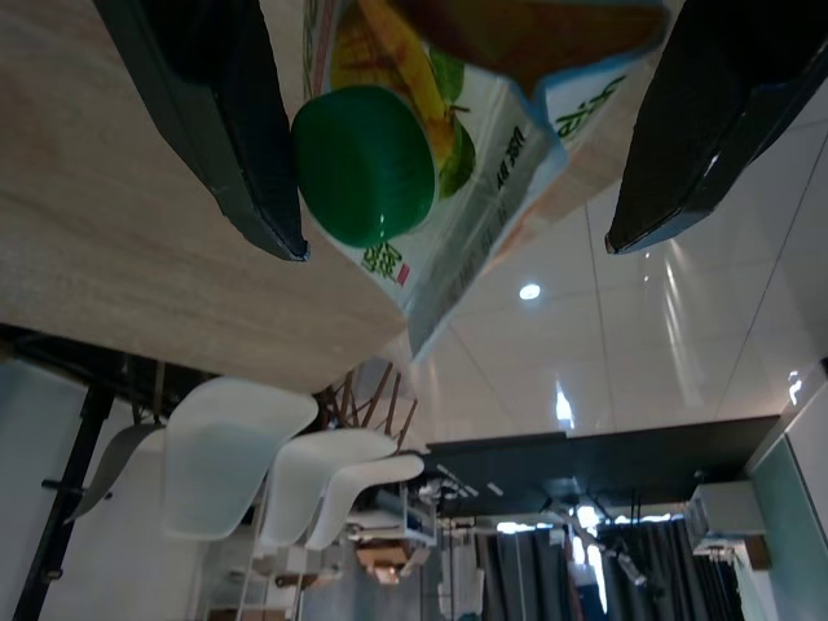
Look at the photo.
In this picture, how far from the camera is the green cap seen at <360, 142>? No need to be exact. About 0.09 m.
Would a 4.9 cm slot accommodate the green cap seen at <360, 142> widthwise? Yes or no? Yes.
